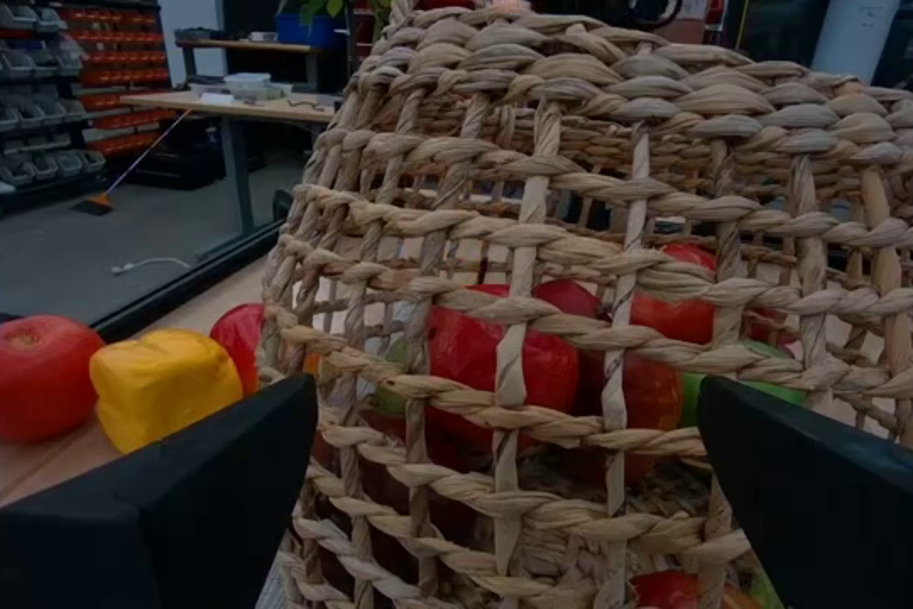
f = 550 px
The left/right gap between the gripper fingers and the red tomato-like fruit at (27, 376) measures 27 cm left.
The left/right gap between the gripper fingers and the yellow block-shaped fruit at (166, 384) measures 18 cm left.
The approach-axis offset between the TCP and the red tomato-like fruit at (27, 376) is 18 cm.
